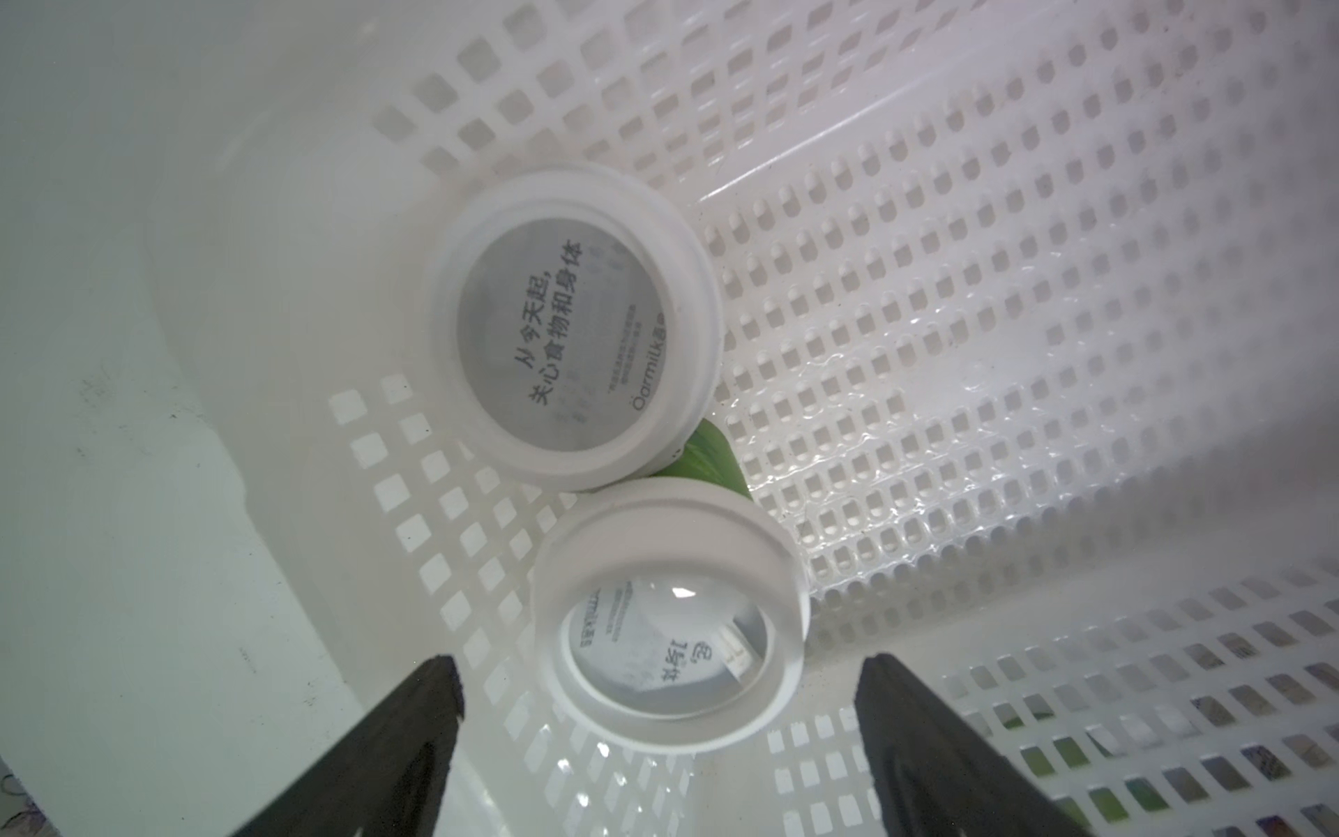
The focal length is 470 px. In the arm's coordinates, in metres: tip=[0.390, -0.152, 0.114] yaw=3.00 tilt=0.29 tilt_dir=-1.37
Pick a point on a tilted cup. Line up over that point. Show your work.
Tilted cup: at (670, 617)
Going straight down, the gripper lands at: (670, 614)
Gap right in the image ≈ 0.000 m
Gap up in the image ≈ -0.001 m
Image right, in the arm's axes = (cos(yaw), sin(yaw)) = (cos(3.00), sin(3.00)) = (-0.990, 0.141)
Image up, in the arm's axes = (-sin(yaw), cos(yaw)) = (-0.141, -0.990)
Move = gap right × image right + gap up × image up = 0.000 × (-0.990, 0.141) + (-0.001) × (-0.141, -0.990) = (0.000, 0.001) m
Target = tip + move = (0.390, -0.152) + (0.000, 0.001) = (0.390, -0.151) m
Length of the move = √(0.000² + 0.001²) = 0.001 m
Lined up to begin with (within 0.02 m)? 0.001 < 0.02, so yes
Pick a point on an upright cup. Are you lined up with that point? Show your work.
Upright cup: at (581, 326)
Going straight down, the gripper lands at: (670, 614)
Gap right in the image ≈ -0.019 m
Gap up in the image ≈ 0.066 m
Image right, in the arm's axes = (cos(yaw), sin(yaw)) = (cos(3.00), sin(3.00)) = (-0.990, 0.141)
Image up, in the arm's axes = (-sin(yaw), cos(yaw)) = (-0.141, -0.990)
Move = gap right × image right + gap up × image up = -0.019 × (-0.990, 0.141) + 0.066 × (-0.141, -0.990) = (0.010, -0.068) m
Target = tip + move = (0.390, -0.152) + (0.010, -0.068) = (0.400, -0.220) m
Length of the move = √(0.010² + (-0.068)²) = 0.069 m
Lined up (within 0.02 m)? 0.069 ≥ 0.02, so no
